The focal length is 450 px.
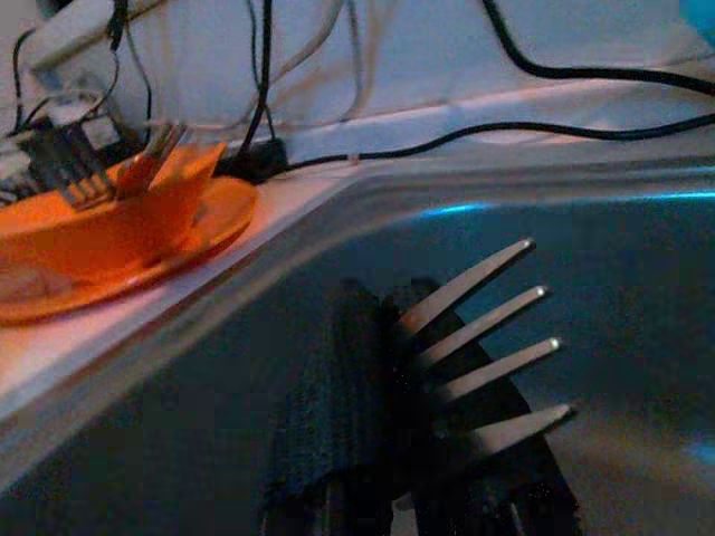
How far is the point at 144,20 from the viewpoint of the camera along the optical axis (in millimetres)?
490

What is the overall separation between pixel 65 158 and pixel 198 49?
0.290 metres

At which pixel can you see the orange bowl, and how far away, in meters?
(112, 218), 0.267 meters

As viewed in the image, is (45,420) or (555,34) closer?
(45,420)

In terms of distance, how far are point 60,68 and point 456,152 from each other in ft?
1.950

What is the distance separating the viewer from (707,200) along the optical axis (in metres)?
0.204

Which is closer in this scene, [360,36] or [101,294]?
[101,294]

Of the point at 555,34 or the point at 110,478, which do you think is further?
the point at 555,34

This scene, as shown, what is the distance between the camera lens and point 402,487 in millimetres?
63

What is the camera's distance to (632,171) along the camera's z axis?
0.756 feet

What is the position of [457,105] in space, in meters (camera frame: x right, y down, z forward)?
(0.076, -0.122, 0.347)

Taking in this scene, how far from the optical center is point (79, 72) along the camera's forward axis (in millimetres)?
610

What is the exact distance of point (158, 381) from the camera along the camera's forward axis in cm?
21.7

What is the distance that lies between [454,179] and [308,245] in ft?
0.341

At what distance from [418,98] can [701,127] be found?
0.193 metres

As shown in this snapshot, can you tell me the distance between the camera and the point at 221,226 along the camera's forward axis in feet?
1.030

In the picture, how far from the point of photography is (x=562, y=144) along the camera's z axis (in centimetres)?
29.3

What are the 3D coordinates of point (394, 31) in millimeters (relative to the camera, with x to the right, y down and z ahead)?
(28, -180, 350)
